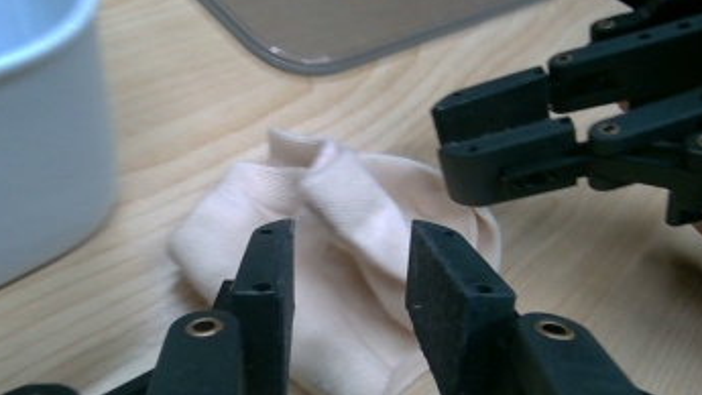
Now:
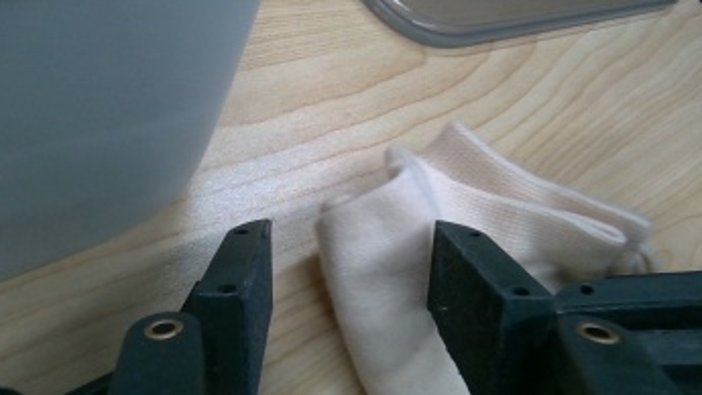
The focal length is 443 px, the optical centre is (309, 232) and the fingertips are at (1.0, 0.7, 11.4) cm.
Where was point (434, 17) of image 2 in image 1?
[318, 53]
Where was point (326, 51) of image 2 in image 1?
[223, 99]
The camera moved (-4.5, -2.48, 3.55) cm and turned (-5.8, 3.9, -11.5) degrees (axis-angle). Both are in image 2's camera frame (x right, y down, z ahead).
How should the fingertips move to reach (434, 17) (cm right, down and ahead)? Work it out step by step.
In image 1: (318, 53)
Lens distortion: small
Without the rotation = (318, 53) rotated by (5.8, -3.9, 11.5) degrees = (330, 2)
Disparity in x = 330 - 434 = -104 px
Pixels from centre = 330 - 309 = 21 px
Depth = (focal length · move right - pixels from centre · move ahead) / disparity = (443 · (-4.5) - 21 · 3.55) / (-104) = (-1993.5 - 74.55) / (-104) = -2068.05 / (-104) = 19.9 cm
Right of the camera = (x - centre x) · depth / focal length = (434 - 309) · 19.9 / 443 = 5.6 cm
Down from the camera = (y - centre y) · depth / focal length = (17 - 232) · 19.9 / 443 = -9.7 cm
From the fingertips = (right, down, depth) - fingertips = (5.6, -9.7, 19.9) - (1.0, 0.7, 11.4) = (4.6, -10.4, 8.5) cm
Between the fingers? no
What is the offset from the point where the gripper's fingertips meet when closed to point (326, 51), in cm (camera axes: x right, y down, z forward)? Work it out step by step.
In image 1: (223, 99)
Lens distortion: small
Without the rotation = (223, 99) rotated by (5.8, -3.9, 11.5) degrees = (222, 28)
Disparity in x = 222 - 326 = -104 px
Pixels from centre = 222 - 309 = -87 px
Depth = (focal length · move right - pixels from centre · move ahead) / disparity = (443 · (-4.5) - (-87) · 3.55) / (-104) = (-1993.5 - (-308.85)) / (-104) = -1684.65 / (-104) = 16.2 cm
Right of the camera = (x - centre x) · depth / focal length = (326 - 309) · 16.2 / 443 = 0.6 cm
Down from the camera = (y - centre y) · depth / focal length = (51 - 232) · 16.2 / 443 = -6.6 cm
From the fingertips = (right, down, depth) - fingertips = (0.6, -6.6, 16.2) - (1.0, 0.7, 11.4) = (-0.4, -7.3, 4.8) cm
Between the fingers? no
